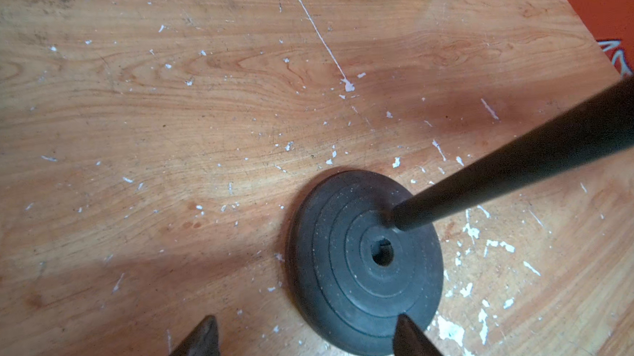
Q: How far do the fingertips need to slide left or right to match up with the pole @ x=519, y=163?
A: right 0.071 meters
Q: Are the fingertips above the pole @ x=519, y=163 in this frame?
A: no
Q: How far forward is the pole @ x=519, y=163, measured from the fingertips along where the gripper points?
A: 0.014 meters
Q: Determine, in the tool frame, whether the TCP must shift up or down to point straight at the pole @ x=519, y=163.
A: up
